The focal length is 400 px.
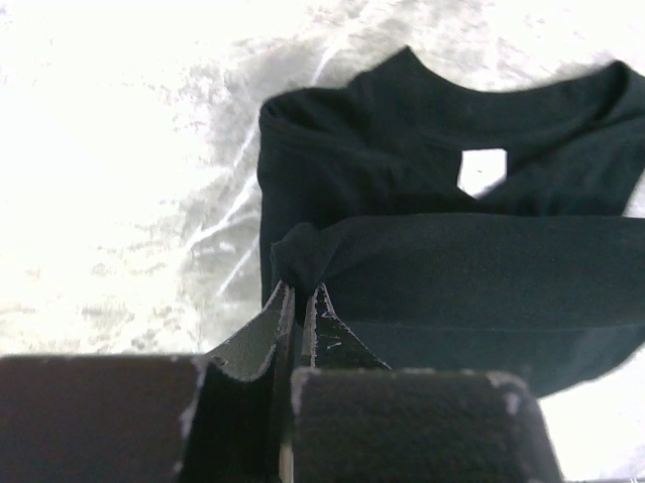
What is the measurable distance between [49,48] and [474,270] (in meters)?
0.20

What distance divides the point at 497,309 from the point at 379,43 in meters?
0.14

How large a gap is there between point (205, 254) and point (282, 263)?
0.08 meters

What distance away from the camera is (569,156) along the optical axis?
0.782ft

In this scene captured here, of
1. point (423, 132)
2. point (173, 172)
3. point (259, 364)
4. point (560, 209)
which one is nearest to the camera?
point (259, 364)

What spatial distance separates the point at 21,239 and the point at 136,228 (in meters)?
0.05

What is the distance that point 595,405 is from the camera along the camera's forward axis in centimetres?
39.9

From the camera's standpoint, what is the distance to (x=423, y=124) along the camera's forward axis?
0.21 meters

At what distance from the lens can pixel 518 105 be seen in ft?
0.72

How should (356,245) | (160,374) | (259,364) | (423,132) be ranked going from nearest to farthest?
(160,374), (259,364), (356,245), (423,132)

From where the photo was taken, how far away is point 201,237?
0.21 metres

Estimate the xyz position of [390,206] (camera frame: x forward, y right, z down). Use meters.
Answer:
(0.219, 0.037, -0.019)

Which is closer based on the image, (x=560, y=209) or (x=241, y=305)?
(x=241, y=305)

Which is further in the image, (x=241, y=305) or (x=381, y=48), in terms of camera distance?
(x=241, y=305)

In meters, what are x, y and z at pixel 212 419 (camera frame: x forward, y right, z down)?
(0.040, -0.011, 0.018)

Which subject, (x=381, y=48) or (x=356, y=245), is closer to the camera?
(x=356, y=245)

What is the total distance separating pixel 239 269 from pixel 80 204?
0.08m

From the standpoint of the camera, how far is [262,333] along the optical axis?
0.306 feet

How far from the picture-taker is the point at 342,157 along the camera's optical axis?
0.20 metres

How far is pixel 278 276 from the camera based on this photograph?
0.15 metres

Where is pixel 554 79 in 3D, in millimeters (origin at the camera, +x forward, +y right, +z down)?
(221, 131, -92)

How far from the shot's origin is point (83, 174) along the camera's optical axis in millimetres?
178
